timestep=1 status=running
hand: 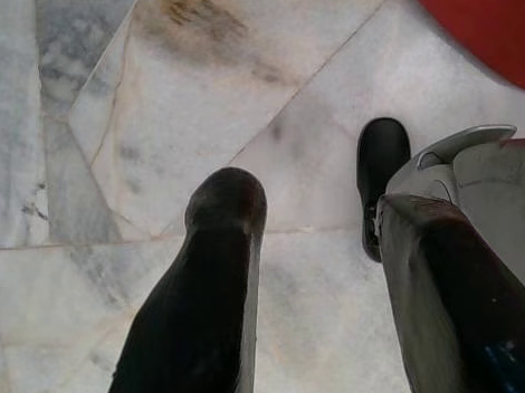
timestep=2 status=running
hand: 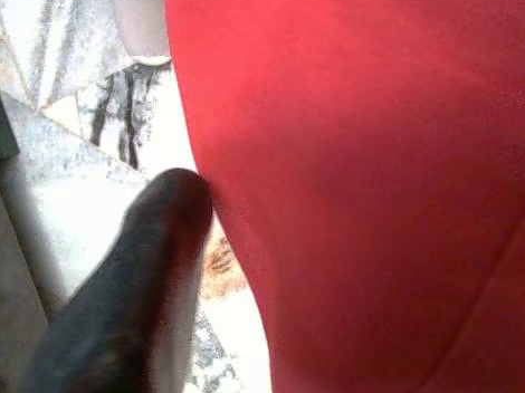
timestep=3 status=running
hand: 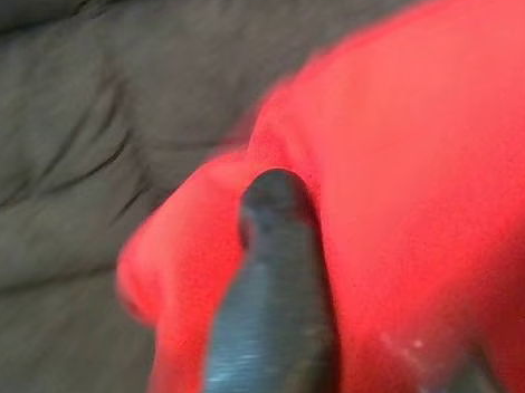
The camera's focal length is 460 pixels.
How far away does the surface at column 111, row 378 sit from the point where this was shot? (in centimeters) 49.1
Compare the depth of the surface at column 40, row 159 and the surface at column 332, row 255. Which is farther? surface at column 40, row 159
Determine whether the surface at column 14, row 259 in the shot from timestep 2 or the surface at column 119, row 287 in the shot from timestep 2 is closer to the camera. surface at column 119, row 287 in the shot from timestep 2
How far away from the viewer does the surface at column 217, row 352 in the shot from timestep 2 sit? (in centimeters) 76.8
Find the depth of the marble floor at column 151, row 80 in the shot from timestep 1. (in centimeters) 63.9
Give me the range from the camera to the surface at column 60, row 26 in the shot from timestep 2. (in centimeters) 74.8
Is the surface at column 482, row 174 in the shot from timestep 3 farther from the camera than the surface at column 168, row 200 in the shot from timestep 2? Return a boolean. False
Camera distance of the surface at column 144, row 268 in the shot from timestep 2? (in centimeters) 6.9
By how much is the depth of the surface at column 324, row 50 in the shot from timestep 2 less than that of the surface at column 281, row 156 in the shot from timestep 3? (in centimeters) 3.9
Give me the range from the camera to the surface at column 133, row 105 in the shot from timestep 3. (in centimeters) 53.9
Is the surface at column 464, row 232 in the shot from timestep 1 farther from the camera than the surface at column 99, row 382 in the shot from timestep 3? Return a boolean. False
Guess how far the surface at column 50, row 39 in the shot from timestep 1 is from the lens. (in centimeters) 65.8
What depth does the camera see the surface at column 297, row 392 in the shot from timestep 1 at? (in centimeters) 68.6
